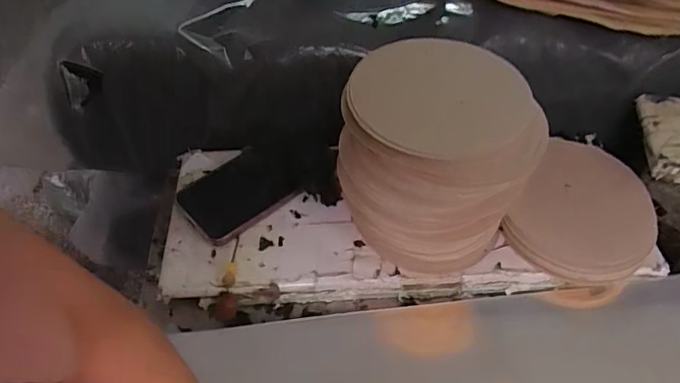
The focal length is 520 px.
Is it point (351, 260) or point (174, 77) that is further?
point (174, 77)

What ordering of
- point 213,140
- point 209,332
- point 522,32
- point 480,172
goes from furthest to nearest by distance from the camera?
point 213,140, point 522,32, point 209,332, point 480,172

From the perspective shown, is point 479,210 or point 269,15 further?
point 269,15

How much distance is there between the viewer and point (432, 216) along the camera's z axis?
0.400 m

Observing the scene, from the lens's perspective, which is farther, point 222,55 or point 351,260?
point 222,55

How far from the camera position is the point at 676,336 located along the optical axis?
449 mm

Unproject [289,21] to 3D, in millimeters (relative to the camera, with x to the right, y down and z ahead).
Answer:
(-57, -191, 585)

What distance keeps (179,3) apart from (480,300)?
458 millimetres

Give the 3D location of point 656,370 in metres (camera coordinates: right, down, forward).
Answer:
(0.270, 0.153, 0.443)

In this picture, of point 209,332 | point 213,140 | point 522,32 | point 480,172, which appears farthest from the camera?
point 213,140

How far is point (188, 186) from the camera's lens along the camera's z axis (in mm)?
517

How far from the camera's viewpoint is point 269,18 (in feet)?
1.943

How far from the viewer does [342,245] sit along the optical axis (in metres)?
0.479

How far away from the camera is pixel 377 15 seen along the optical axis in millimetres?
533

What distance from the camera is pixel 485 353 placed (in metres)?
0.460

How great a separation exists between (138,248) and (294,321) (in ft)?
1.224

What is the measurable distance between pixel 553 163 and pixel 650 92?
145 mm

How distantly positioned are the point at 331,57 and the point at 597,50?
27.0 cm

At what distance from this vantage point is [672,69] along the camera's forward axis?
53.1 centimetres

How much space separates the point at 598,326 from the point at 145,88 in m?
0.490

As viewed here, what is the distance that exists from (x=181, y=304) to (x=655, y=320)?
1.373 ft

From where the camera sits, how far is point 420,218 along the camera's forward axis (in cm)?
40.3

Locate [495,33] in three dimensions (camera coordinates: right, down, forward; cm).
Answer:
(15.3, -15.5, 51.0)
